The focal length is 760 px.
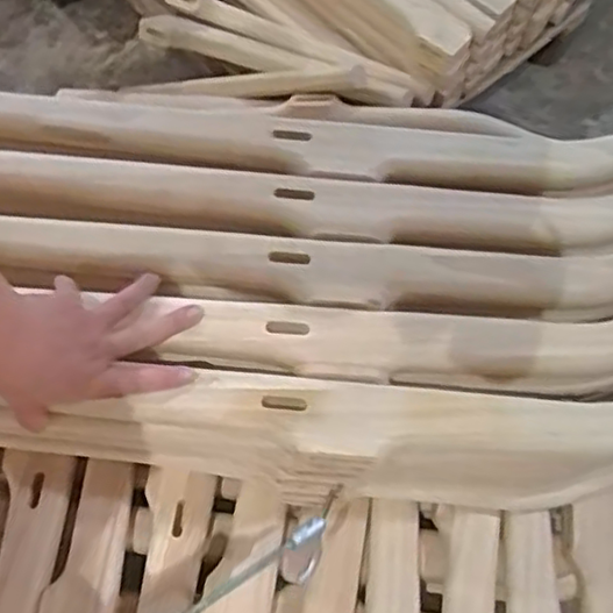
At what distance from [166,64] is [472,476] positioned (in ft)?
3.10

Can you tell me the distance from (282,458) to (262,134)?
291 mm

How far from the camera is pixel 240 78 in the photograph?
1141 millimetres

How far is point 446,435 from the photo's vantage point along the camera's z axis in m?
0.57

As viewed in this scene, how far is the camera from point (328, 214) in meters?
0.65

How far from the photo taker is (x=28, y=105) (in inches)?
27.12

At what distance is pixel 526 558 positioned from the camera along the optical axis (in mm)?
700

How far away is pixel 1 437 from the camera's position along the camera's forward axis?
638 millimetres

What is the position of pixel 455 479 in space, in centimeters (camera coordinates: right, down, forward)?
(12.6, 14.7, 64.1)

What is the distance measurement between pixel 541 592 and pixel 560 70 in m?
0.99

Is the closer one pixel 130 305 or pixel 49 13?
pixel 130 305

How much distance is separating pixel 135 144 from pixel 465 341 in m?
0.34

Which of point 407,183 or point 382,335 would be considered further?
point 407,183

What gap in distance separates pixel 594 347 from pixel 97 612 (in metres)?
0.47

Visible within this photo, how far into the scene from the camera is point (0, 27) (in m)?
1.31

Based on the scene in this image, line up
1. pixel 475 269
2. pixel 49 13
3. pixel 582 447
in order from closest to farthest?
1. pixel 582 447
2. pixel 475 269
3. pixel 49 13

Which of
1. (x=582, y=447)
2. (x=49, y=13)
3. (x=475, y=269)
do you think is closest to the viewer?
(x=582, y=447)

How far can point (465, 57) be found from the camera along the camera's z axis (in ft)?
3.60

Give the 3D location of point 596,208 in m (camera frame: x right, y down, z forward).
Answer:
(0.253, -0.085, 0.676)

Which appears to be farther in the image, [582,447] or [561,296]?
[561,296]

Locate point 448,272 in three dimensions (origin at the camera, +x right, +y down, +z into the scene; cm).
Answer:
(11.8, -2.7, 63.7)

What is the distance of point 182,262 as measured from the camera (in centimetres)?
63.5

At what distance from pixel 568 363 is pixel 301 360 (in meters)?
0.21
